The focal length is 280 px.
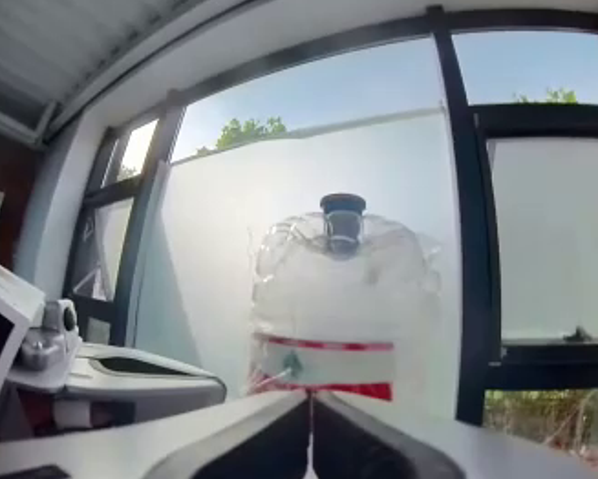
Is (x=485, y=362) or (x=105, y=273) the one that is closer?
(x=485, y=362)

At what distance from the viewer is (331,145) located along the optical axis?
1.126m

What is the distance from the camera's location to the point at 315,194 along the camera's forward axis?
1.094m

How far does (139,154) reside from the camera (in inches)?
73.84

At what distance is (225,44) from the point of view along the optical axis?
1373mm

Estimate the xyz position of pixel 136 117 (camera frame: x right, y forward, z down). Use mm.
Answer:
(-1339, 2014, -1004)

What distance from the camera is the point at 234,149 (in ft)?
4.540

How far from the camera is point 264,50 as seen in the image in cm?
140.2

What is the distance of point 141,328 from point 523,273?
5.719 ft

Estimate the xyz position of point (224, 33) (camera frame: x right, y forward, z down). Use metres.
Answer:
(-0.417, 1.298, -1.119)

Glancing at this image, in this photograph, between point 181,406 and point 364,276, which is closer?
point 181,406

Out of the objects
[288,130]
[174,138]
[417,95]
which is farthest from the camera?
[174,138]

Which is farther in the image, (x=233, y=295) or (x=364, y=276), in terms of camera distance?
(x=233, y=295)

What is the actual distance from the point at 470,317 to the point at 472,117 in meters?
0.664

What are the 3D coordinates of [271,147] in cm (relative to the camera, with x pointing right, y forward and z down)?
(-13.1, 127.2, -43.7)

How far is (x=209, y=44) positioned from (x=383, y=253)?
5.476 ft

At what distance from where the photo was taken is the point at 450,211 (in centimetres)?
84.4

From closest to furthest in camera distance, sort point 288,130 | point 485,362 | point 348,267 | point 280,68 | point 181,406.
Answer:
point 181,406
point 348,267
point 485,362
point 288,130
point 280,68

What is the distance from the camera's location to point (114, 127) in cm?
213.9

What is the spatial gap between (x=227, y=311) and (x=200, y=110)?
1290 millimetres

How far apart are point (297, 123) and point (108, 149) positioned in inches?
74.32

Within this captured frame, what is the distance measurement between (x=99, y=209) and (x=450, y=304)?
95.98 inches

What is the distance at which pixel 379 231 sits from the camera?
31.0cm
